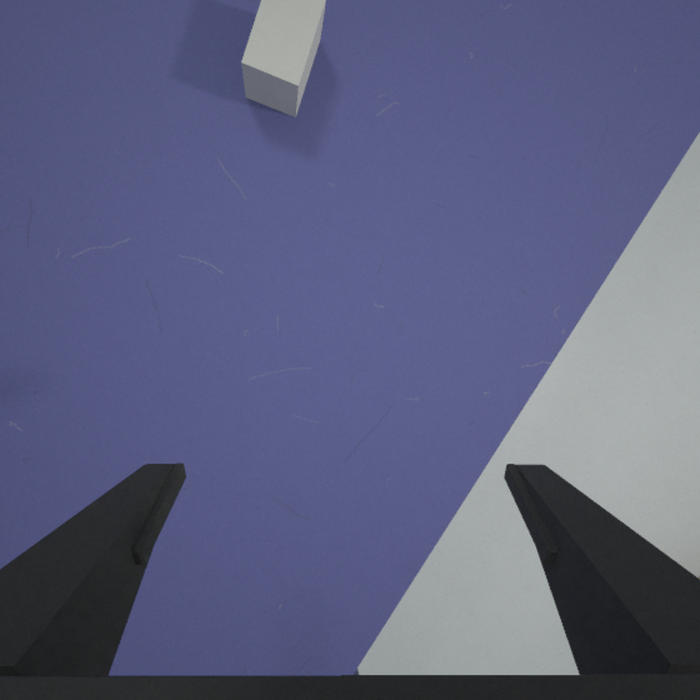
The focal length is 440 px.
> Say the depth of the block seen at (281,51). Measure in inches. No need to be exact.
around 7 inches
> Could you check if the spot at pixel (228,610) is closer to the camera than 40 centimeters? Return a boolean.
true
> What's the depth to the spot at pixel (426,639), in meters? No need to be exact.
around 1.15 meters
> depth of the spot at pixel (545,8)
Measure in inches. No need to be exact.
around 9 inches
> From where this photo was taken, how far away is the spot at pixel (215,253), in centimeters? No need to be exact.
around 21 centimeters
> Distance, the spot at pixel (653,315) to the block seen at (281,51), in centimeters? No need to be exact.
around 137 centimeters
